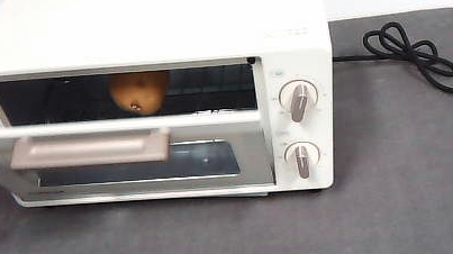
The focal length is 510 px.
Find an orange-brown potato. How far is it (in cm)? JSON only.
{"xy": [137, 92], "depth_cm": 51.8}
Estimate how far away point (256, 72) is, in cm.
46.3
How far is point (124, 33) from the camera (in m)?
0.493
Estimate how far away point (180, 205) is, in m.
0.604
